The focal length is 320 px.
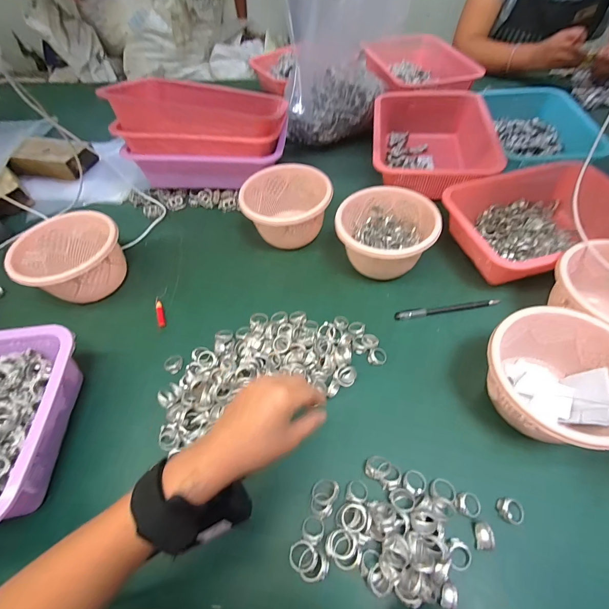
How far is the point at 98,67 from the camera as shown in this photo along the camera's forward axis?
1.715 meters

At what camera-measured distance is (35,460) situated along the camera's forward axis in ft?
1.064

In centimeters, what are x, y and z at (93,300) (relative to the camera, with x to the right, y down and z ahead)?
(-33.3, -0.4, 52.2)

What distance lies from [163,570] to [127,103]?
69.5cm

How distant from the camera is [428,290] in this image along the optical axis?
0.496 metres

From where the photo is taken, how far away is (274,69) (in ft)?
3.038

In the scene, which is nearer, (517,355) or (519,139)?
(517,355)

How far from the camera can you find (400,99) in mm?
755

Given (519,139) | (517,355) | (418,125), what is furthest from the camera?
(418,125)

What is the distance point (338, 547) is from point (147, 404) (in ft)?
0.981

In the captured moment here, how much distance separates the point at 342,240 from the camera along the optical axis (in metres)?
0.476

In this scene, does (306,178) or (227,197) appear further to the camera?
(227,197)

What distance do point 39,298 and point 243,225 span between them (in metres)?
0.353

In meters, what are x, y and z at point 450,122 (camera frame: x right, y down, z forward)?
(0.339, -0.419, 0.735)

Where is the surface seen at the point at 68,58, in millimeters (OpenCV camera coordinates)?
(-1123, -1171, 1632)

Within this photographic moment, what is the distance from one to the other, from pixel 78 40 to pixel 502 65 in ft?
6.329

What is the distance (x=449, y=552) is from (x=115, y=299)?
0.565 m

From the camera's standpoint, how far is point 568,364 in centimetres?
36.9

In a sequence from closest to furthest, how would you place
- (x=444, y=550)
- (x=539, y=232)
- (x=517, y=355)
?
1. (x=444, y=550)
2. (x=517, y=355)
3. (x=539, y=232)

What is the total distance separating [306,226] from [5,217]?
636 mm

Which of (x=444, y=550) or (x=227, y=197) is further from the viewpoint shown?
(x=227, y=197)

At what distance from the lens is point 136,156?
0.616m

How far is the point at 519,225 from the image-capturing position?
508mm
